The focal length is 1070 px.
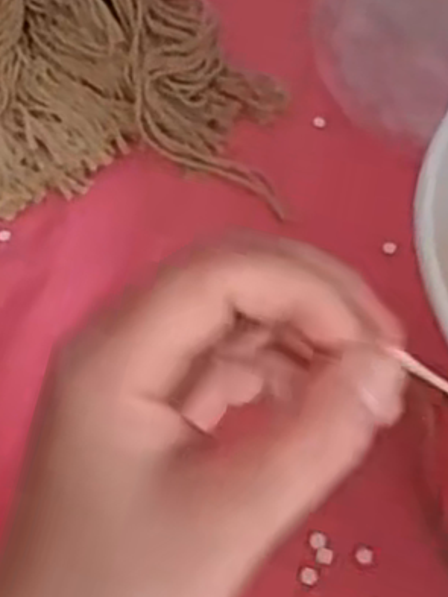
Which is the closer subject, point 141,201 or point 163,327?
point 163,327

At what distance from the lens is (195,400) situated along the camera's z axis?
0.282m

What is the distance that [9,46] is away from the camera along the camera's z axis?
44.0 cm

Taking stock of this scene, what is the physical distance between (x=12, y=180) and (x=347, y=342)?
0.752 ft

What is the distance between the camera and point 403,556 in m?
0.361

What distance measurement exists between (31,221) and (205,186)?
7.3cm

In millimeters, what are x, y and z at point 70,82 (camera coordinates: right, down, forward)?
(-64, -90, 440)

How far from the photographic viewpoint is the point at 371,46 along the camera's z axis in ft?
1.496

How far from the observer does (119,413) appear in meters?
0.244

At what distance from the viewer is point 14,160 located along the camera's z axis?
43.7 cm

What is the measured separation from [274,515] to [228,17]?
327 millimetres

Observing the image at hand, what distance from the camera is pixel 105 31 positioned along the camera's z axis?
1.461 ft

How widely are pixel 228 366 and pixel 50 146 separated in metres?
0.181

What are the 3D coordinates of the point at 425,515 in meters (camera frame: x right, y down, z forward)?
(0.064, 0.068, 0.362)

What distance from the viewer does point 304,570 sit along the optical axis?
0.358m

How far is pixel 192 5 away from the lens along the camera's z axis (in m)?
0.464

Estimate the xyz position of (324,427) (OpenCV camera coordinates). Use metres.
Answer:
(0.022, 0.028, 0.243)

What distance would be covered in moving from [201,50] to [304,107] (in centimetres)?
5.0

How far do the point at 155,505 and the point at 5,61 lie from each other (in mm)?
257

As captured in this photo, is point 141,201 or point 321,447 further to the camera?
point 141,201
